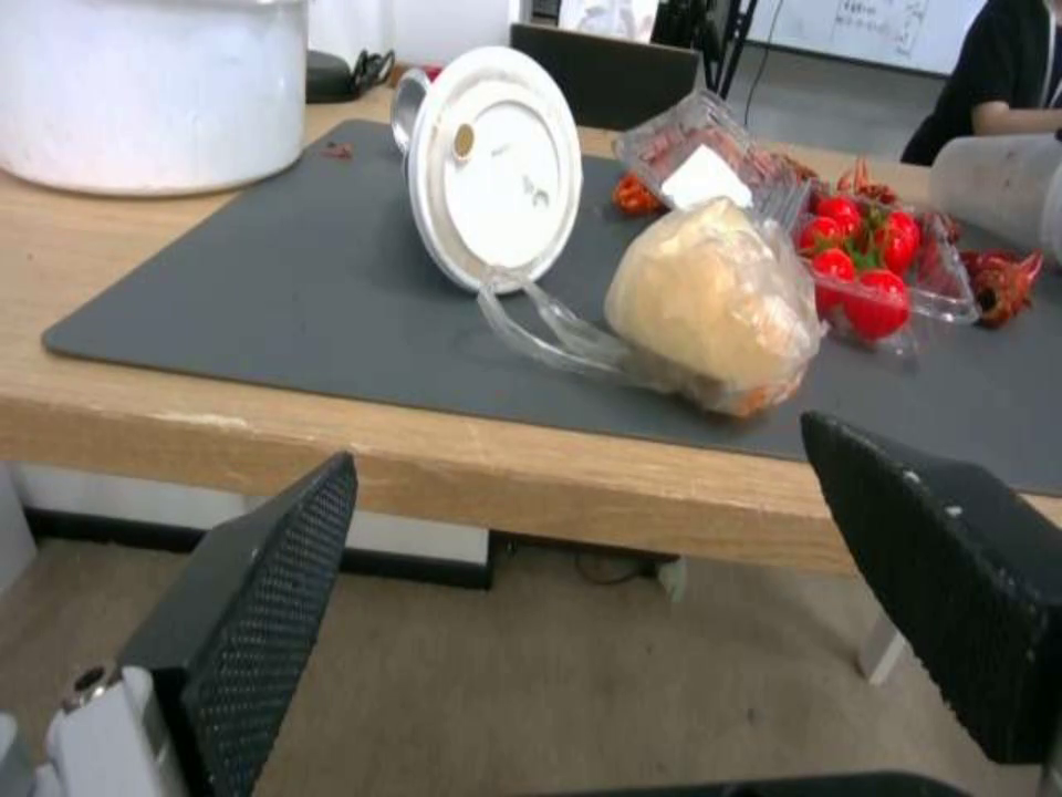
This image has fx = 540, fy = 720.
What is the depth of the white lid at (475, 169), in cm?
27.3
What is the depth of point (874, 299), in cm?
27.8
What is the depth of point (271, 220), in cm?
32.6
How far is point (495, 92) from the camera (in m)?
0.252
